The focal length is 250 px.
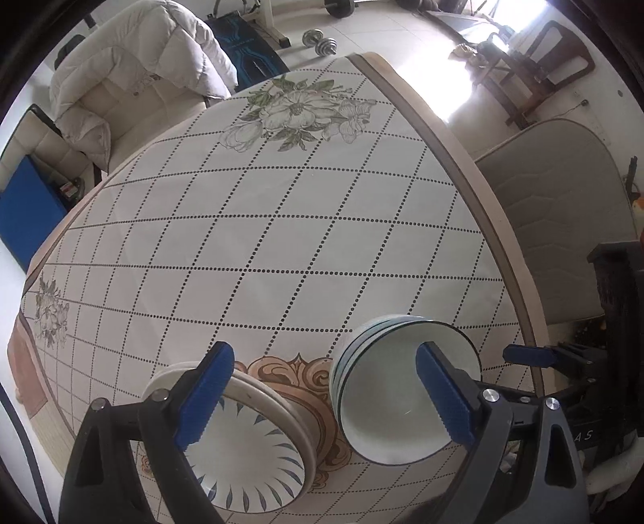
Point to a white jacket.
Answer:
[132,84]

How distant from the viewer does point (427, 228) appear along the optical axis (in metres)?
0.254

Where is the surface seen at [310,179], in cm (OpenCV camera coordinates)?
(-1.5, -10.2, 25.2)

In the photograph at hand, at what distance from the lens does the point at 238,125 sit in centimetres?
25.3

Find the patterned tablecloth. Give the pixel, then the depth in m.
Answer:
(282, 242), 0.247 m

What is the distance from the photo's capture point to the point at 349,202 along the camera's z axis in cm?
25.2

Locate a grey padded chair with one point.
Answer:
(564, 225)

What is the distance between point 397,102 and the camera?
264mm

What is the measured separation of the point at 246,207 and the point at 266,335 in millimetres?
136

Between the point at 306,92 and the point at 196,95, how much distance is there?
58.8 cm

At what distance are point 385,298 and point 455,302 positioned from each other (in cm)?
8.6

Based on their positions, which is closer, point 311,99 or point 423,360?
point 423,360

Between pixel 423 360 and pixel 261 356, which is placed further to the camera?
pixel 261 356

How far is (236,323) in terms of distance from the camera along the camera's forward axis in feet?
0.786

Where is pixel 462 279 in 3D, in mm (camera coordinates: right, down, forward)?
(159, 5, 252)

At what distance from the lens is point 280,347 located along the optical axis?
0.788ft

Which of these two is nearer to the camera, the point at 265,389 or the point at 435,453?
the point at 435,453

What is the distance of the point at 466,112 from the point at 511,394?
161.6cm

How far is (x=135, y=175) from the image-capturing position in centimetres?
24.3

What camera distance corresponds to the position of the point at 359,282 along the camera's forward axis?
248 mm
